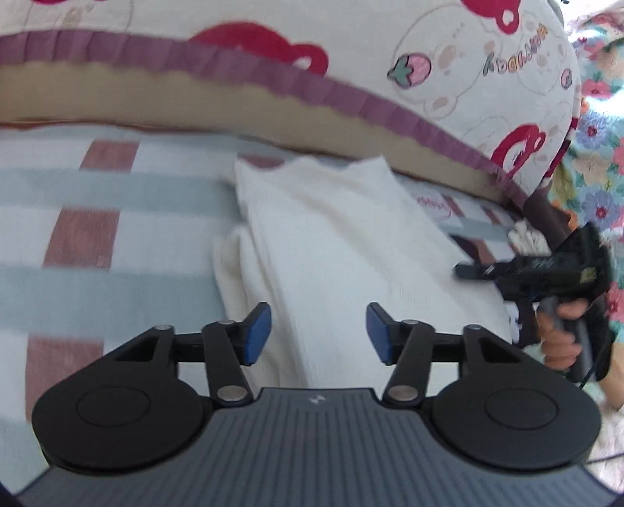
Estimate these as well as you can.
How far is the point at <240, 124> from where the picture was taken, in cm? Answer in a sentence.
I'd estimate 40.1 cm.
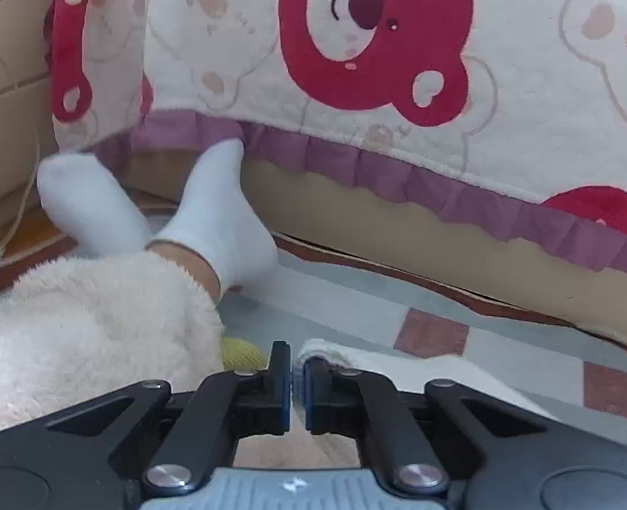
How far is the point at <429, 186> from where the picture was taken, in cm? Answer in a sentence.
I'd estimate 44.0 cm.
